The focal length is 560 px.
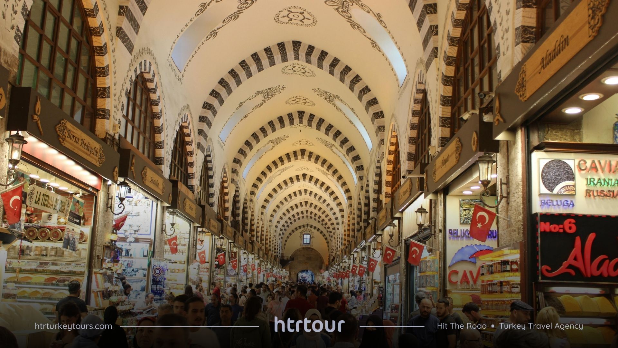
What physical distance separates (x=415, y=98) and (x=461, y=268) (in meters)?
3.34

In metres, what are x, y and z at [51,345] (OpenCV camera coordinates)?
(-1.61, 1.07, 3.49)

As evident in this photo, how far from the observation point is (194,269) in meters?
12.8

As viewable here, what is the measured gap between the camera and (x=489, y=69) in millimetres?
5941

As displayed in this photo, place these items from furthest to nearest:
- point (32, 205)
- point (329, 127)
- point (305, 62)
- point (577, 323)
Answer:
point (329, 127)
point (305, 62)
point (32, 205)
point (577, 323)

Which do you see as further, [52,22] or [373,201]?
[373,201]

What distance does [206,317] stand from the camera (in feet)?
21.4

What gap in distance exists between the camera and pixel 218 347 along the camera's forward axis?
299cm

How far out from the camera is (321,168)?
80.9 ft

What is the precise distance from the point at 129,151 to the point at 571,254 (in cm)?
556

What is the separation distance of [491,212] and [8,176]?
422 centimetres

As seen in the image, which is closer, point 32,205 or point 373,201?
point 32,205

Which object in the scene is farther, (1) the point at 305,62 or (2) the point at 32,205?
(1) the point at 305,62

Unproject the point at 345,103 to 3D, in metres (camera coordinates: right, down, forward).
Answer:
(0.96, -1.88, 14.81)

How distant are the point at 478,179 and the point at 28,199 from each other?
4659 millimetres

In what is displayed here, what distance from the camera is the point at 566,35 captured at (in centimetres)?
355

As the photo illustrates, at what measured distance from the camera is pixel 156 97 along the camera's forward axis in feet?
30.8

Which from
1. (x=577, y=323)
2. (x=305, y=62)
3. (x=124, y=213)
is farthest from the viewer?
(x=305, y=62)

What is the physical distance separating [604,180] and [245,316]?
3.17 m

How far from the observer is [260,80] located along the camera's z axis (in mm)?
14180

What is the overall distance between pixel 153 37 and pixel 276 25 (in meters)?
3.71

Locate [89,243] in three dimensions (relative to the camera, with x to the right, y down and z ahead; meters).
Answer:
(-2.71, 0.85, 6.87)

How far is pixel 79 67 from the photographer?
6539 mm
